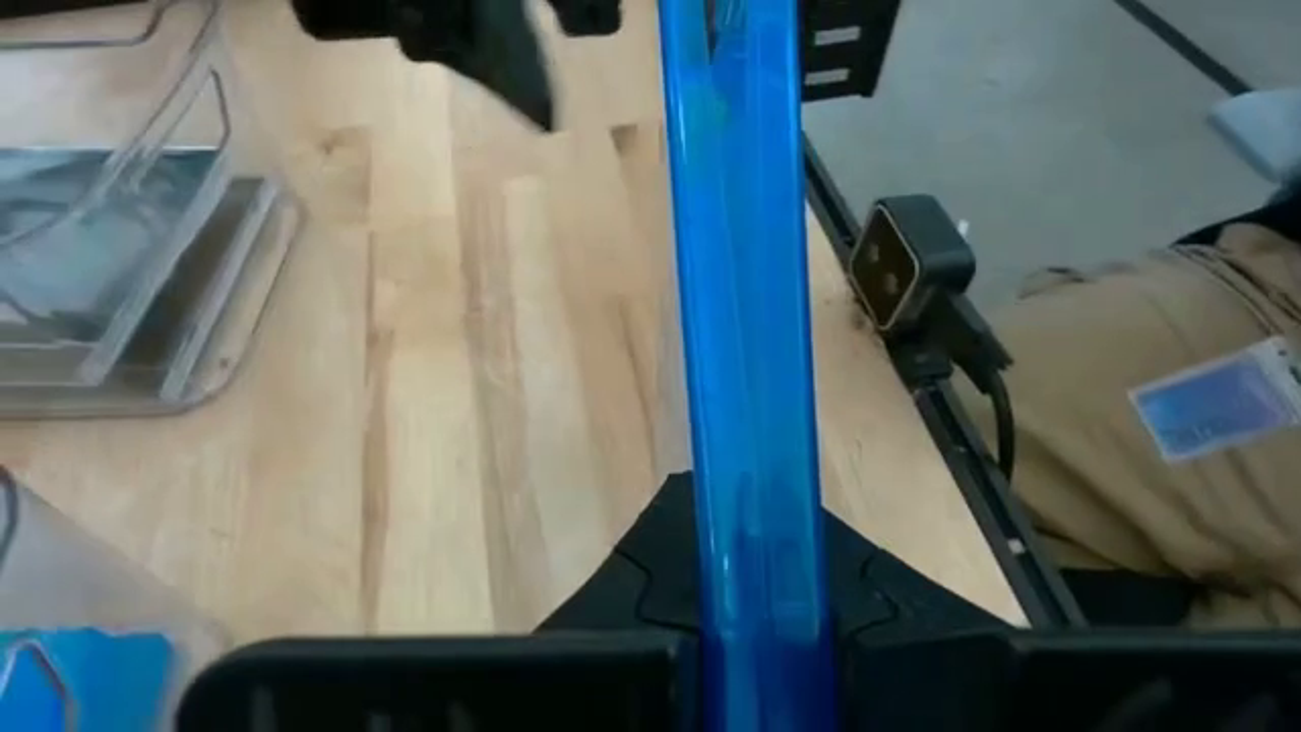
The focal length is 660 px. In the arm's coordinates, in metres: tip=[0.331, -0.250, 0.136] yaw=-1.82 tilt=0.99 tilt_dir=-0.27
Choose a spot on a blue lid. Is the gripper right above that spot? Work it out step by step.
Blue lid: pixel (775, 539)
Spot straight below the gripper: (716, 488)
Error right in the image: about 0.000 m
Error up in the image: about -0.025 m
Image right, in the arm's axes = (cos(yaw), sin(yaw)) = (cos(-1.82), sin(-1.82)) = (-0.247, -0.969)
Image up, in the arm's axes = (-sin(yaw), cos(yaw)) = (0.969, -0.247)
Move = error right * image right + error up * image up = 0.000 * (-0.247, -0.969) + (-0.025) * (0.969, -0.247) = (-0.024, 0.006) m
New position = tip + move = (0.331, -0.250) + (-0.024, 0.006) = (0.307, -0.244) m
Length of the move = sqrt((-0.024)^2 + 0.006^2) = 0.025 m
Lined up (within 0.02 m)? 0.025 >= 0.02, so no
